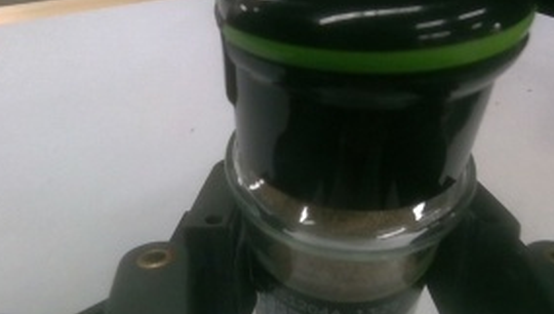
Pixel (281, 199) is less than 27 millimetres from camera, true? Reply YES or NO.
NO.
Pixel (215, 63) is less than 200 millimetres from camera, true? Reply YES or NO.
NO.
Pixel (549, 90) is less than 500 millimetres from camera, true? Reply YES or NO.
YES.
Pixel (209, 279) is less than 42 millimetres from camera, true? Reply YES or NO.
NO.
